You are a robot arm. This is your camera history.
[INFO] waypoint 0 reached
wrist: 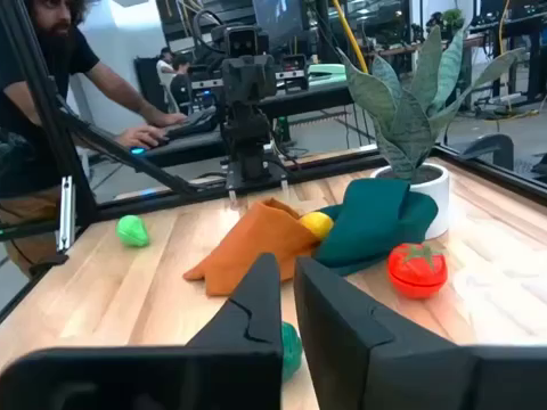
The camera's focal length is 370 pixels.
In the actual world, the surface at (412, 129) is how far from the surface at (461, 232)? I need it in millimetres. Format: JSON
{"answer_mm": 155}
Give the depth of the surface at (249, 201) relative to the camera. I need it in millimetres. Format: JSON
{"answer_mm": 728}
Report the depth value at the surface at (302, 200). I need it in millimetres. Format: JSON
{"answer_mm": 689}
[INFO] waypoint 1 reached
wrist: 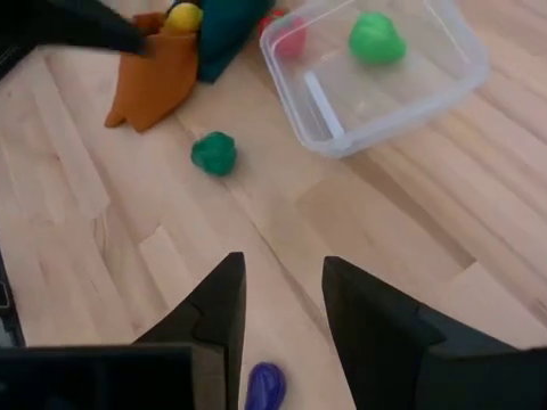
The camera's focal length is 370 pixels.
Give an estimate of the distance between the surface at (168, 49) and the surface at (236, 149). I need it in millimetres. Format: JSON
{"answer_mm": 147}
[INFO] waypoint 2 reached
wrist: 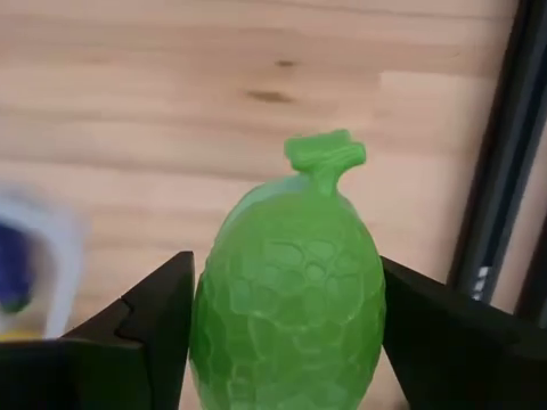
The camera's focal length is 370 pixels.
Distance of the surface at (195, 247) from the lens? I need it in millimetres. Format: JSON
{"answer_mm": 246}
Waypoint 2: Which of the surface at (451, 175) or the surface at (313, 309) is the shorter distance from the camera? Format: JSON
{"answer": "surface at (313, 309)"}
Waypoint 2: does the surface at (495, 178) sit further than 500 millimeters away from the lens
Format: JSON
{"answer": false}
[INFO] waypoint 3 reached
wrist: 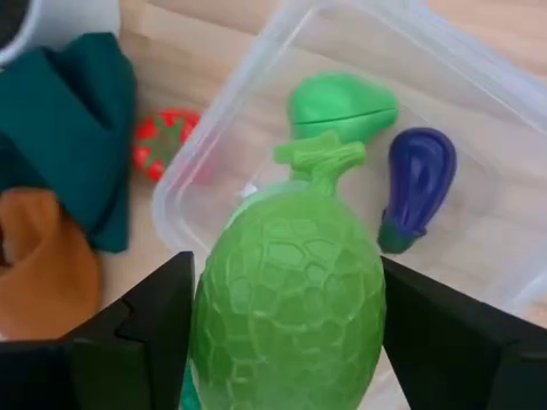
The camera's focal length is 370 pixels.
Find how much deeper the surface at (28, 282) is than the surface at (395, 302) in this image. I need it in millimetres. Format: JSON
{"answer_mm": 156}
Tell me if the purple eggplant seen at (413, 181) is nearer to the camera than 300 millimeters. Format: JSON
{"answer": true}
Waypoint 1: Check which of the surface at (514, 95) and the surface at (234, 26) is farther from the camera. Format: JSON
{"answer": "surface at (234, 26)"}
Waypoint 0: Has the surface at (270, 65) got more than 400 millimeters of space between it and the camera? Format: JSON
{"answer": true}
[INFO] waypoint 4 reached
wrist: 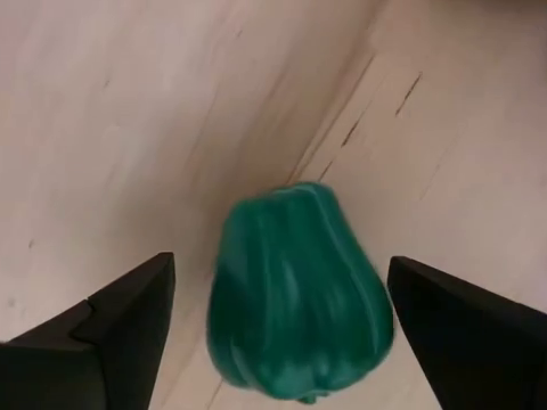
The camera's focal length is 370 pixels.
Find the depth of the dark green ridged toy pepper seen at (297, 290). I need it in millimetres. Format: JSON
{"answer_mm": 94}
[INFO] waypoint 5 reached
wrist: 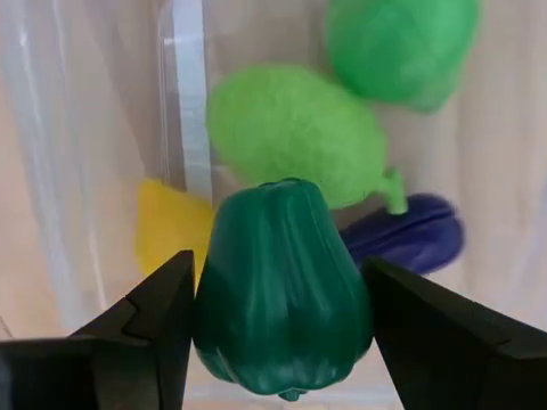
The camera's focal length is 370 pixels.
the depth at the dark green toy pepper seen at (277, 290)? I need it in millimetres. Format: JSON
{"answer_mm": 87}
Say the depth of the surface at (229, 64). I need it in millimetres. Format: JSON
{"answer_mm": 165}
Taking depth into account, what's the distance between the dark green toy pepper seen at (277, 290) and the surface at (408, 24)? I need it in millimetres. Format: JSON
{"answer_mm": 92}
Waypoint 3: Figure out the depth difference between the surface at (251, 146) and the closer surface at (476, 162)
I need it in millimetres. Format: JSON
{"answer_mm": 39}
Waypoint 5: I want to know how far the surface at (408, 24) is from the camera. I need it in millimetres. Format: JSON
{"answer_mm": 119}
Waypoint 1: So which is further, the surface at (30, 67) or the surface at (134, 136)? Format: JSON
{"answer": "surface at (30, 67)"}
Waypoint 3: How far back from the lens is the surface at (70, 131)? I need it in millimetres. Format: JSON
{"answer_mm": 230}
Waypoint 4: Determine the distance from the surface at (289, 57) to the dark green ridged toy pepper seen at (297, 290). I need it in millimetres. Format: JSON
{"answer_mm": 74}
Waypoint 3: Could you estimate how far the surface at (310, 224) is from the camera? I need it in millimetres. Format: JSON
{"answer_mm": 87}
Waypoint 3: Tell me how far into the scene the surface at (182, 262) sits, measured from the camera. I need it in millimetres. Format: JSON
{"answer_mm": 97}
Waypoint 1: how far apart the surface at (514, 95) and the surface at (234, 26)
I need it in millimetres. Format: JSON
{"answer_mm": 312}
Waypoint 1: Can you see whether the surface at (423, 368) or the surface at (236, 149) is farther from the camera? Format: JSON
{"answer": "surface at (236, 149)"}
